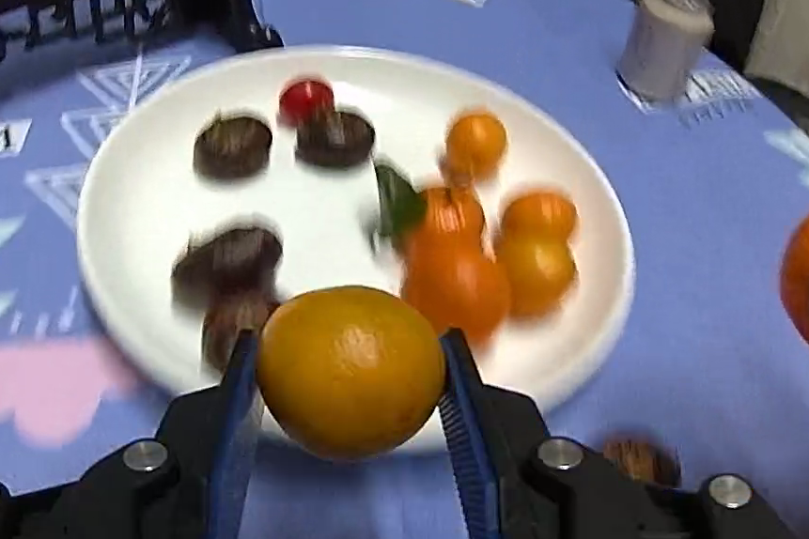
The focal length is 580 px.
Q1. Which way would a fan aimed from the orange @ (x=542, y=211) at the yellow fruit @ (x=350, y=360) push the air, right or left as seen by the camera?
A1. left

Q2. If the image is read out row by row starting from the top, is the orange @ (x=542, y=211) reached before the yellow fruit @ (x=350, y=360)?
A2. yes

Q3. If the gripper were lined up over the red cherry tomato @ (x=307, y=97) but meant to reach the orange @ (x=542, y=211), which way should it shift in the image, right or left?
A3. right

